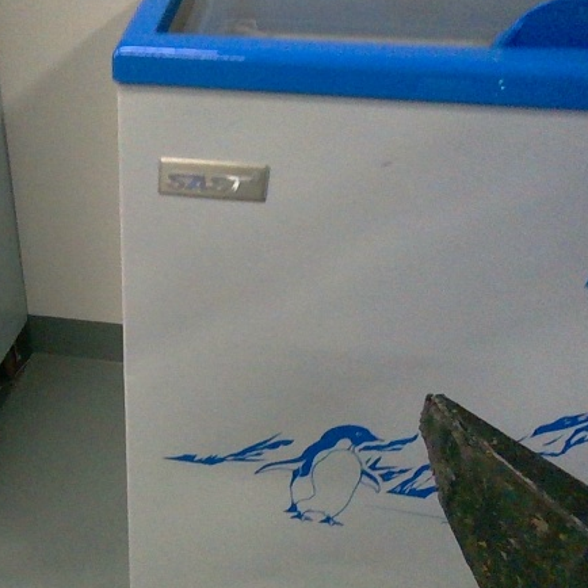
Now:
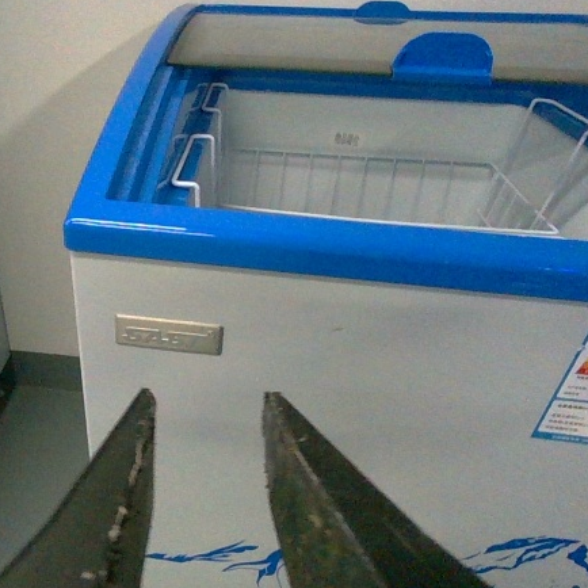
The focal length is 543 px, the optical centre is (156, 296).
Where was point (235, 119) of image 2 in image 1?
hidden
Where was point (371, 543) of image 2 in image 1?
on the gripper
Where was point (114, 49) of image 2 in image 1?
hidden
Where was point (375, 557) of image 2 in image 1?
on the gripper
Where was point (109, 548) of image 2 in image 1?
on the gripper
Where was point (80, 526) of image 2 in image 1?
on the gripper
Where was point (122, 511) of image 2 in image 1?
on the gripper
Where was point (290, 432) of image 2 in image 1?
on the gripper
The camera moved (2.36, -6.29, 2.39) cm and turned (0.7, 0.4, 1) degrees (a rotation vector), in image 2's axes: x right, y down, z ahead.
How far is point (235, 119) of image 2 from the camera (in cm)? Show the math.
In image 1: hidden, so can't triangulate
Estimated depth ≈ 77.9 cm
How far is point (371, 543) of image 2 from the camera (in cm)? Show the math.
In image 1: it moves with the camera, so can't triangulate
Estimated depth ≈ 6.4 cm
